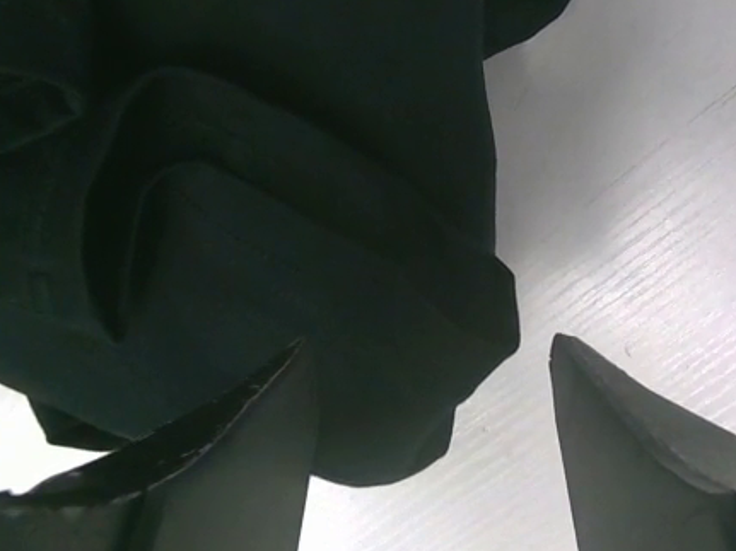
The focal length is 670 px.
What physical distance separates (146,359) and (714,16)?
0.174 metres

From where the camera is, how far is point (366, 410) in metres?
0.166

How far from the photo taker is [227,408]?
106 mm

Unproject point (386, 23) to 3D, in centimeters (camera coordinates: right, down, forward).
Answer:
(0.4, -5.4, 14.2)

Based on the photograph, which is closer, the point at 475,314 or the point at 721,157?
the point at 475,314

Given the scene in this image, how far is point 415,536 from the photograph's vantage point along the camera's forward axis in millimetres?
249

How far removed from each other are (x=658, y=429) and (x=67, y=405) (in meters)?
0.168

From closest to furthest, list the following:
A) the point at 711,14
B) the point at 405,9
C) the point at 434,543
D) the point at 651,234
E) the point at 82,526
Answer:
1. the point at 82,526
2. the point at 405,9
3. the point at 711,14
4. the point at 651,234
5. the point at 434,543

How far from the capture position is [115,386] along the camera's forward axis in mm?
187

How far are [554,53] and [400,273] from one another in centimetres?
7.9

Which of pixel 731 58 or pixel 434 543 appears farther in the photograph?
pixel 434 543

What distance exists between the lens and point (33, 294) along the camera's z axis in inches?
6.61

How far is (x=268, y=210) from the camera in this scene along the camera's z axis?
0.529 feet

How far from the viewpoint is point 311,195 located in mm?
159

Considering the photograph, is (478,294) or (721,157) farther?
(721,157)

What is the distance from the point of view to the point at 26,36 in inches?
5.40

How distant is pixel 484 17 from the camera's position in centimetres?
14.0

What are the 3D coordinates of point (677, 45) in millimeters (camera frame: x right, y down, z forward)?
(83, -62, 171)

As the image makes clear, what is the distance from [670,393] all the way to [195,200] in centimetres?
15.5

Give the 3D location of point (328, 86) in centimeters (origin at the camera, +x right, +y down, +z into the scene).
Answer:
(-0.8, -4.2, 14.9)

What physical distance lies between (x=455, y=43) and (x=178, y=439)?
3.84 inches

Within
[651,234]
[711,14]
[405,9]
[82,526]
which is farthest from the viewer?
[651,234]

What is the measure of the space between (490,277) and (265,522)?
79 millimetres
